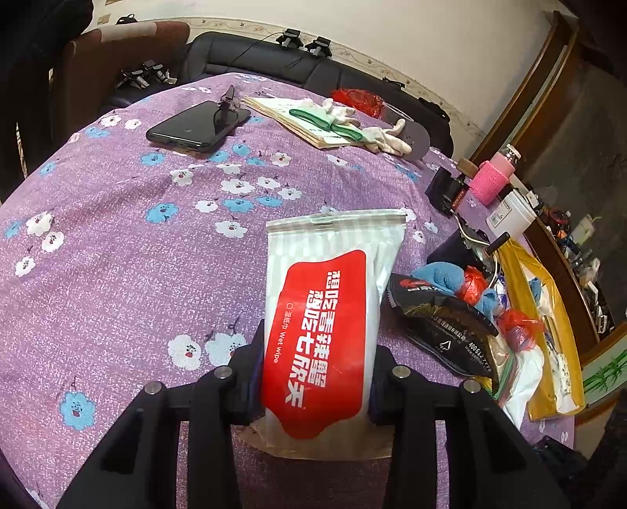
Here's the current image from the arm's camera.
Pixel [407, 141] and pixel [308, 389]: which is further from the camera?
pixel [407, 141]
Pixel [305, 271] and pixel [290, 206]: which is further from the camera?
pixel [290, 206]
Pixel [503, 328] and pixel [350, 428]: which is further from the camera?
pixel [503, 328]
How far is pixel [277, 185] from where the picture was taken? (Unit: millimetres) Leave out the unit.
213
